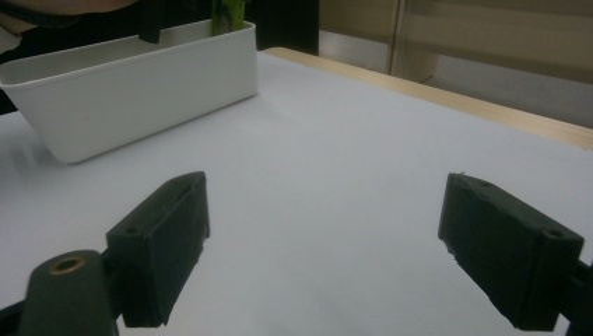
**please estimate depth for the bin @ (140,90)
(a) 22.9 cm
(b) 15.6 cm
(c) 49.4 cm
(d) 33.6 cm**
(d) 33.6 cm

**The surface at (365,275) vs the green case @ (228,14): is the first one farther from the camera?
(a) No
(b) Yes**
(a) No

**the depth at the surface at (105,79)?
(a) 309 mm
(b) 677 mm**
(a) 309 mm

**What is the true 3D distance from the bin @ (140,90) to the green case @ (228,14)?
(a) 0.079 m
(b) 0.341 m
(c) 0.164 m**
(c) 0.164 m

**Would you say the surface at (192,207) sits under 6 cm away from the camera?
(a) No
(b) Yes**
(a) No

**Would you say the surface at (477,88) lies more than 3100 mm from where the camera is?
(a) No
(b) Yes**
(a) No

